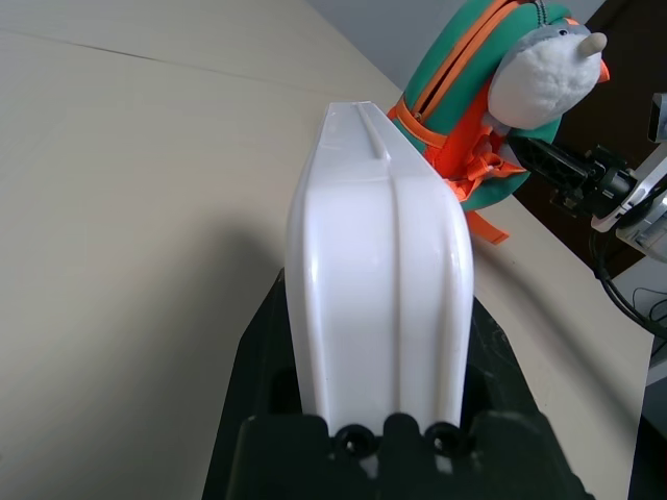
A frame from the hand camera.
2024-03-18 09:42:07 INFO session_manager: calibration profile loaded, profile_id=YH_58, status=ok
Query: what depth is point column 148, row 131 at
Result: 32.4 centimetres
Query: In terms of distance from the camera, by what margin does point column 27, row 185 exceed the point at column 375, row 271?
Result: 16.2 centimetres
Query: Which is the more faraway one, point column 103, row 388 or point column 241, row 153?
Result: Point column 241, row 153
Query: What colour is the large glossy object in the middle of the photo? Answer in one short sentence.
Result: The glossy object in the middle is white.
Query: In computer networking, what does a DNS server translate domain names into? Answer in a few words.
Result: IP addresses
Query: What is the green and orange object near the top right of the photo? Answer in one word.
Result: Backpack
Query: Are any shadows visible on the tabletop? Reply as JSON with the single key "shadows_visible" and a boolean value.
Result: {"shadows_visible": true}
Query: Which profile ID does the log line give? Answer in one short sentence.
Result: The profile ID in the log line is YH_58.
